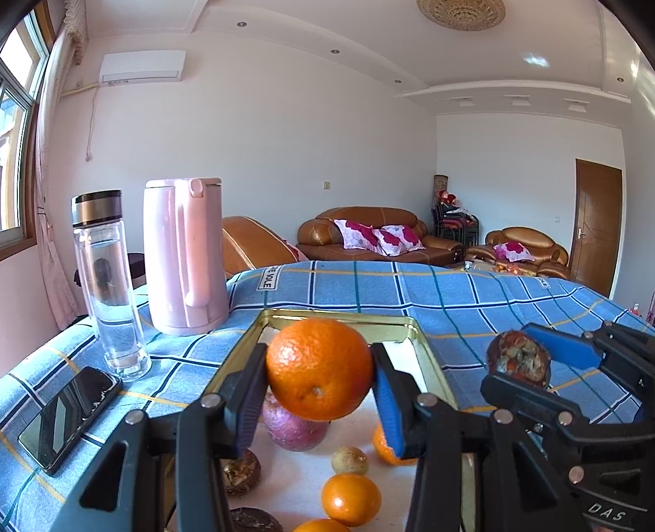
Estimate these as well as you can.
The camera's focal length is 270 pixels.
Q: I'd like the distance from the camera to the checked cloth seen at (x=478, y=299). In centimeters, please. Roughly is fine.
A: Roughly 44 cm from the viewpoint.
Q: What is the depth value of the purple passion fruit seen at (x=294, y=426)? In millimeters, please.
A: Estimated at 156 mm.
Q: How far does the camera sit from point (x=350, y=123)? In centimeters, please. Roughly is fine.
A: Its depth is about 302 cm.
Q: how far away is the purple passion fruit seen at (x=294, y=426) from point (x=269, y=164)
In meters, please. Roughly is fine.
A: They're about 2.68 m apart.
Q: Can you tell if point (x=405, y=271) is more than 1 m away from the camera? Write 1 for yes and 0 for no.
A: 0
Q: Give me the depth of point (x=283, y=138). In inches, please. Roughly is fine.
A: 100 in or so.
